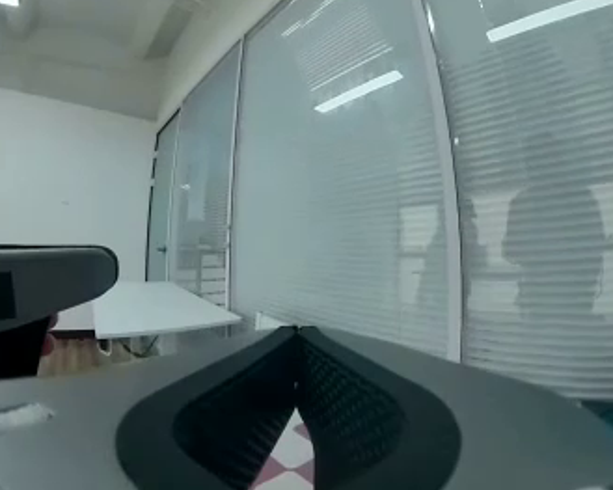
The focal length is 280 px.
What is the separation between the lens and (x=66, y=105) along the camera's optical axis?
7.014ft

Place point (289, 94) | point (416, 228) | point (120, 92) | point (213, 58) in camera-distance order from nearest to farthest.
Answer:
point (416, 228) → point (289, 94) → point (213, 58) → point (120, 92)

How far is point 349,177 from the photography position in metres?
0.824

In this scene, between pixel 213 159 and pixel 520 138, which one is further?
pixel 213 159

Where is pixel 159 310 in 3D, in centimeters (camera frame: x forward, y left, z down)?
(122.1, 66.9, 31.5)

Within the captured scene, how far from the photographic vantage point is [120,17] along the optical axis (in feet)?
6.536

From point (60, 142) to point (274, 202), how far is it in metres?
2.682

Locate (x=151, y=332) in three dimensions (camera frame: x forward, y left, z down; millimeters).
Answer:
(954, 555, 332)

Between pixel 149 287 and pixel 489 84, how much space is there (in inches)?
78.32

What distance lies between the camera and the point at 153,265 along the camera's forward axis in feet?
8.255

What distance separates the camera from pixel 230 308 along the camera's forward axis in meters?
1.359

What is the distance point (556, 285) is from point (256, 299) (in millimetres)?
1028

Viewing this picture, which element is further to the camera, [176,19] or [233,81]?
[176,19]

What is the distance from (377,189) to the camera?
752 millimetres

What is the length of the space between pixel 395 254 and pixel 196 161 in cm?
154.4

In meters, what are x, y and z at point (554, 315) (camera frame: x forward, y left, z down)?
(0.448, -0.477, 0.157)

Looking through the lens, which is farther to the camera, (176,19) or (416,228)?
(176,19)

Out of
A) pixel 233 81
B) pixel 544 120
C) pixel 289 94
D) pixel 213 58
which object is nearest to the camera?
pixel 544 120

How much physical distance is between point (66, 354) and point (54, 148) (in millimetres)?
1938

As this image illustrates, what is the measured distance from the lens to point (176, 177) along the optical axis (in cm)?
207.4

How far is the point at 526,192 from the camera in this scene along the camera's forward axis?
1.581ft

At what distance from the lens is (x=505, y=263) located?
52.0 cm

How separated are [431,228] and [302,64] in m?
0.824
